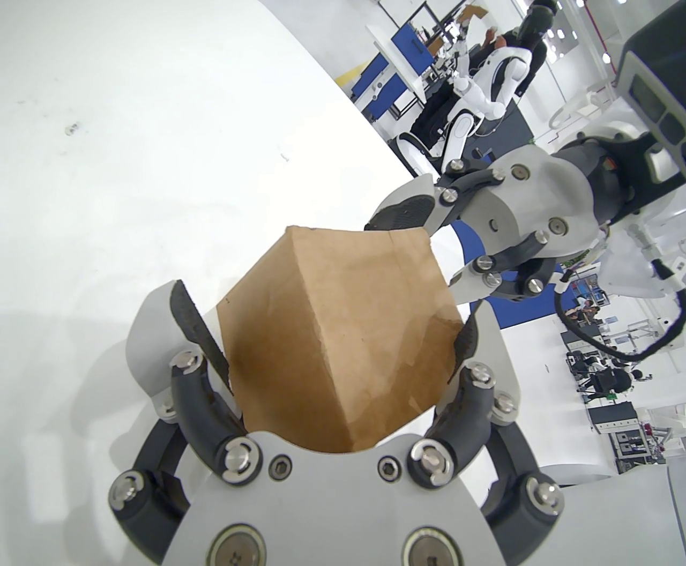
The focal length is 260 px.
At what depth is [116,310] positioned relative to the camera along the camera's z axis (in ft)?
0.372

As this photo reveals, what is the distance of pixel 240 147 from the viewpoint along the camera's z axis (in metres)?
0.214

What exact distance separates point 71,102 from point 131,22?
0.123m

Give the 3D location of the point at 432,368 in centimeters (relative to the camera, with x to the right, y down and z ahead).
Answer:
(4.1, 3.3, 10.5)

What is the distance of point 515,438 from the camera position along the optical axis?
73mm

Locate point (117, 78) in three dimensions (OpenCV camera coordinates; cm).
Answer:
(-14.8, -14.4, 15.9)

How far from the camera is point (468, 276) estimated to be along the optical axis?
5.61 inches

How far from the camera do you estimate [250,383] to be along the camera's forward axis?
0.351 ft

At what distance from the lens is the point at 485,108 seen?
169.9 centimetres

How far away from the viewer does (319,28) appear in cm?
284.7

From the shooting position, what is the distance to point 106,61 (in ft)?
0.517

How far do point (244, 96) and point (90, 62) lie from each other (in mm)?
129

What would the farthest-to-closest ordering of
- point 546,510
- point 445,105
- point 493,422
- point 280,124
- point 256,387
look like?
1. point 445,105
2. point 280,124
3. point 256,387
4. point 493,422
5. point 546,510

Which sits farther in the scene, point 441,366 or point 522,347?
point 522,347

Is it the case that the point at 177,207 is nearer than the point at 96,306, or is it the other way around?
the point at 96,306

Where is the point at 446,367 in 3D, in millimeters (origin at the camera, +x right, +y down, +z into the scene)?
(49, 34, 110)

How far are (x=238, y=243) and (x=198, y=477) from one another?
132 millimetres

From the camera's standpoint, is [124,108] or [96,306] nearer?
[96,306]

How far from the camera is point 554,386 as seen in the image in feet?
12.094

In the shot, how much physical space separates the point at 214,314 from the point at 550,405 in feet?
14.694

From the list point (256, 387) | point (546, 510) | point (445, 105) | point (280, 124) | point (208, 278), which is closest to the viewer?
point (546, 510)

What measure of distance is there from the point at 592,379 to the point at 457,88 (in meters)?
5.350

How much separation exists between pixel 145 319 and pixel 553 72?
287.48 inches
